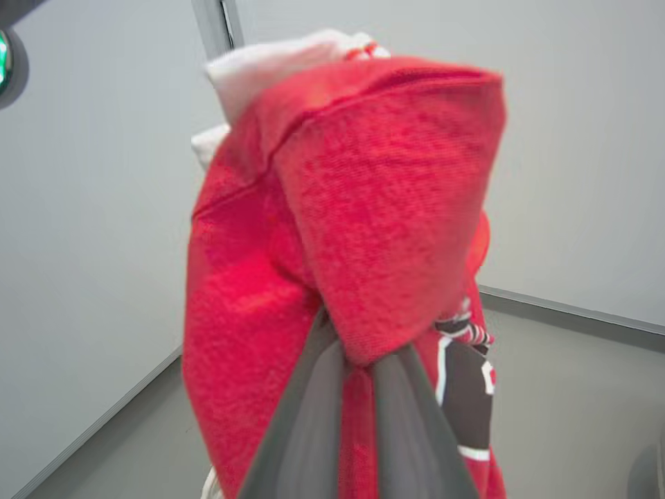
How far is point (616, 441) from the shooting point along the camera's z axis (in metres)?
0.475

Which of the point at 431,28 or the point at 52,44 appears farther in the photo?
the point at 431,28

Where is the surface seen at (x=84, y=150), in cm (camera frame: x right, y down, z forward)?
(-33.1, -13.2, 45.6)

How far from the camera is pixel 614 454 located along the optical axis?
0.462m

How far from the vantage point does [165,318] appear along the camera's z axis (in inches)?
24.28

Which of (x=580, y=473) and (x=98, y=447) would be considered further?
(x=98, y=447)

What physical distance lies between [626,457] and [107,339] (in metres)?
0.797

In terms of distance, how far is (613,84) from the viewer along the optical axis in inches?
16.34

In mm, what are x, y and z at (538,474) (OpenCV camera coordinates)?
(293, 320, 460)

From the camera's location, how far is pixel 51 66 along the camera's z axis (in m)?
0.407

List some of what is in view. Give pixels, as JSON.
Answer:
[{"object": "clothing", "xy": [347, 208]}]

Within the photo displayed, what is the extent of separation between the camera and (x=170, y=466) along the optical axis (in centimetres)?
55.3

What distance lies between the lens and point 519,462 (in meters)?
0.477

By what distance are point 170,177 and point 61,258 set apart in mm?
196

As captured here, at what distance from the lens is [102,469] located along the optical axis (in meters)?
0.564

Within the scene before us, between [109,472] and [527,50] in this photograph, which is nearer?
[527,50]

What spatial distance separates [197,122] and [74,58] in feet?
0.630

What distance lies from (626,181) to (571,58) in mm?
192
